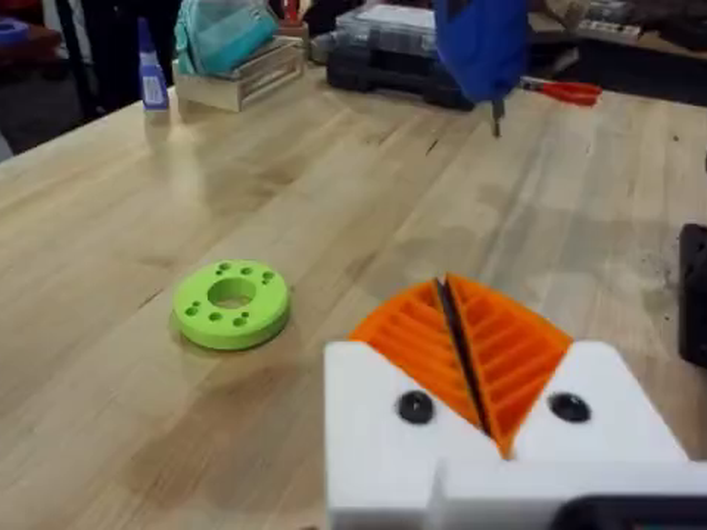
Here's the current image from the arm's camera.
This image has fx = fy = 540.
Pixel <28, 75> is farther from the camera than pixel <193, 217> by 263.6 cm.
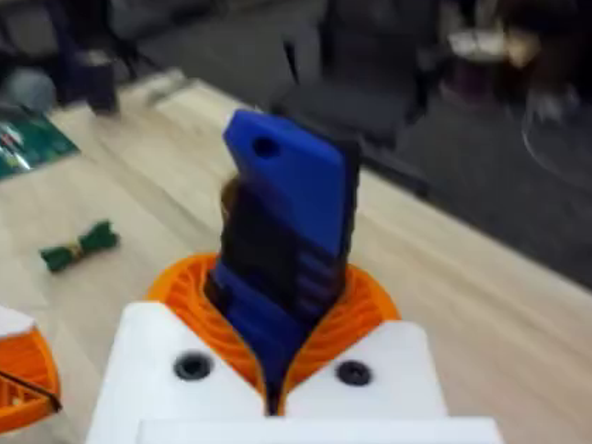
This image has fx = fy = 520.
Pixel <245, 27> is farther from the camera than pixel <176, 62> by 51.8 cm.
